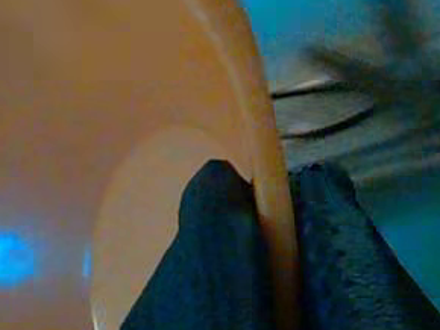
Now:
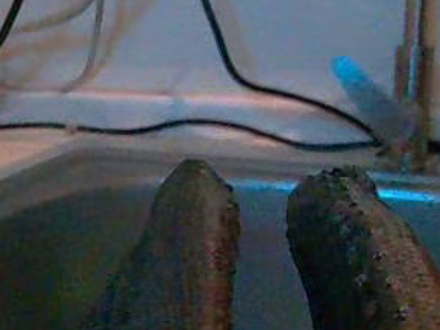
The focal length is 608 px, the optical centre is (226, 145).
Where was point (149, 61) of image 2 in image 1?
hidden
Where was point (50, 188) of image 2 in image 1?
hidden
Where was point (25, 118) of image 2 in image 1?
hidden
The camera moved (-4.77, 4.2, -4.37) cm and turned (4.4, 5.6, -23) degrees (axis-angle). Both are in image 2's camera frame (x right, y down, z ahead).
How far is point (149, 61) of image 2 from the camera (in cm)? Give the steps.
In image 1: hidden, so can't triangulate
Depth by eye ≈ 53.9 cm
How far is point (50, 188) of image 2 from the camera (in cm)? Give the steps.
In image 1: hidden, so can't triangulate
Depth by eye ≈ 42.3 cm
